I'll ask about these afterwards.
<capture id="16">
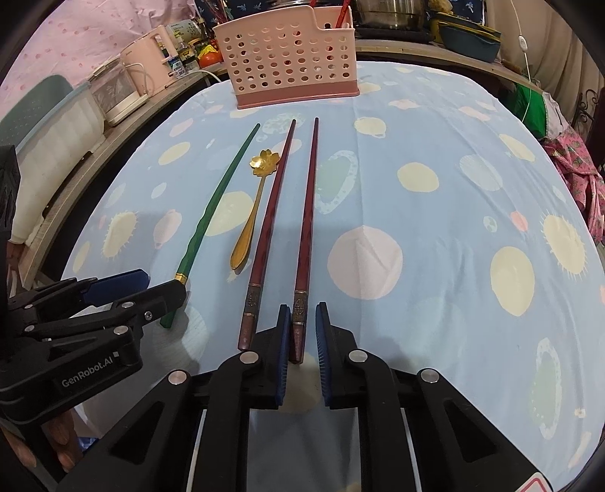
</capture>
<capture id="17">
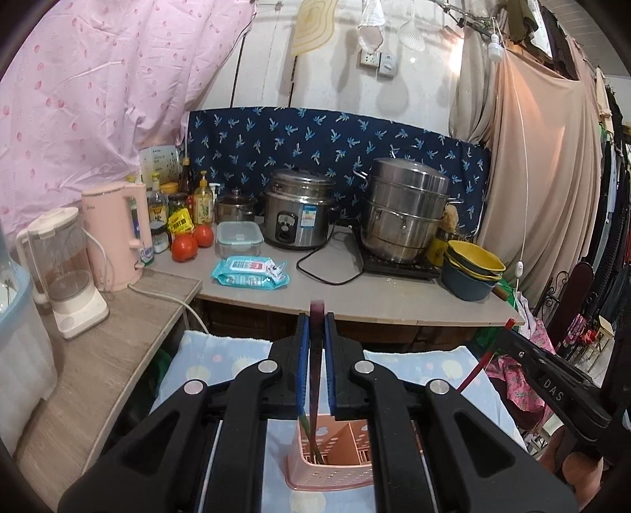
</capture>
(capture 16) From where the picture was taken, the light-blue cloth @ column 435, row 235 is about 136 millimetres away.
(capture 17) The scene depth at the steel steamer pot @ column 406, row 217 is 693 millimetres.
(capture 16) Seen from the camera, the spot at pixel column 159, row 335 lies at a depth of 134 millimetres.
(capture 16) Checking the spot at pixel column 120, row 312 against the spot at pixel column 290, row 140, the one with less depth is the spot at pixel column 120, row 312.
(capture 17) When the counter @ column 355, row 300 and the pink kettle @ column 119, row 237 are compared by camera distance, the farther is the counter.
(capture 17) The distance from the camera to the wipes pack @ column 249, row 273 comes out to 605 millimetres.
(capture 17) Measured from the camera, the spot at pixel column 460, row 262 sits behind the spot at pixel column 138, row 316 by 288 millimetres.
